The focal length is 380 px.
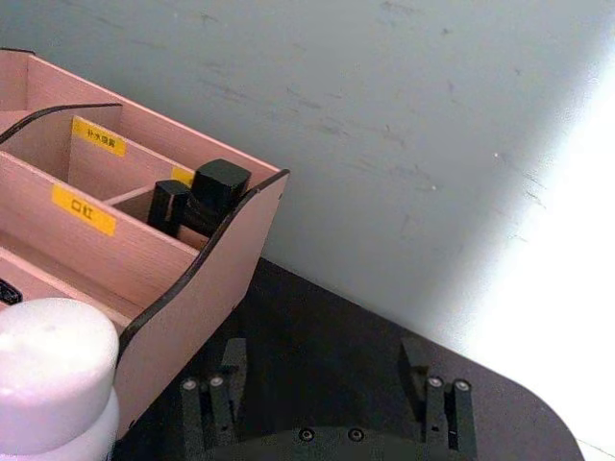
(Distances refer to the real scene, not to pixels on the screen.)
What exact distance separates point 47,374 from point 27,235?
0.713ft

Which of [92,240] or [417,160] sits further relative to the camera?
[417,160]

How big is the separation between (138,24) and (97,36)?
5.8 cm

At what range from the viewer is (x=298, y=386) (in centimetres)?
30.3

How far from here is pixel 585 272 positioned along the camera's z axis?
36.9 cm

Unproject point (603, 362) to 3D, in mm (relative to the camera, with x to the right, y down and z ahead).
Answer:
(315, 139, 395)

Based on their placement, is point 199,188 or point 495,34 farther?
point 495,34

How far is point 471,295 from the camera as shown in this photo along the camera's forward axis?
409 millimetres

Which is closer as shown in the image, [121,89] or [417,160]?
[417,160]

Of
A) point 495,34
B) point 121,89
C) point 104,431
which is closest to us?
point 104,431

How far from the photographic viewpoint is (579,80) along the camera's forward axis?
317 millimetres

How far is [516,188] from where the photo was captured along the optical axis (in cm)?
36.0

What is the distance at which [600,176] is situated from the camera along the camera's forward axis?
338 millimetres

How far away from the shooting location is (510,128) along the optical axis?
344mm

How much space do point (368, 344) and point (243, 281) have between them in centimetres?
14.1

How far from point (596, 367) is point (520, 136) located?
263 mm

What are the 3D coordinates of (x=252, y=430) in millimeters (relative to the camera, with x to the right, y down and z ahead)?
(-36, 137, 257)

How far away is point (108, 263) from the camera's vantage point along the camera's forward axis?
0.249 m

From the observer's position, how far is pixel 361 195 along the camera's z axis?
0.405m

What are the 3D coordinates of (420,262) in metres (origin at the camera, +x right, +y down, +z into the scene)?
(0.126, 0.035, 0.412)

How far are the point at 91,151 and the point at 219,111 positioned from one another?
0.508 feet

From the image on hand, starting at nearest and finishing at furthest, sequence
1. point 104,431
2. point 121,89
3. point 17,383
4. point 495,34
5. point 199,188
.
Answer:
point 17,383
point 104,431
point 199,188
point 495,34
point 121,89

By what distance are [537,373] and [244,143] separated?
16.34 inches
